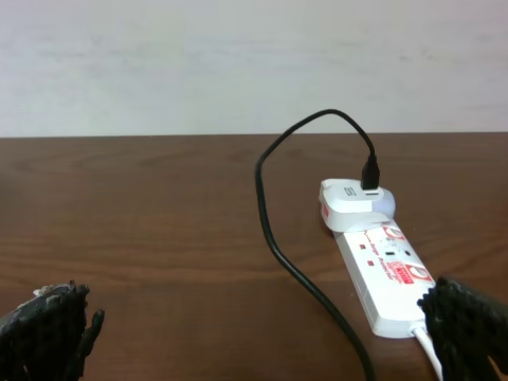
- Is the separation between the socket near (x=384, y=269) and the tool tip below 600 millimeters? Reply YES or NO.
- YES
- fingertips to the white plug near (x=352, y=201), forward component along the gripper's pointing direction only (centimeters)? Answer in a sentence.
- Projected onto the approach axis, the distance from the fingertips to the white plug near (x=352, y=201) comes to 23.0 centimeters.
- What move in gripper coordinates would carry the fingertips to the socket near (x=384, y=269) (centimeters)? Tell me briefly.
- Move 11.7 centimeters right, 11.6 centimeters down and 17.1 centimeters forward.
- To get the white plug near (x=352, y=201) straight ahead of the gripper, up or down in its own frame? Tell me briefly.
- You'd move down.
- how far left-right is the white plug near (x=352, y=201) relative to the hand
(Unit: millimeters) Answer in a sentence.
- Taken left-right from the claw, the white plug near (x=352, y=201) is located 100 millimeters right.
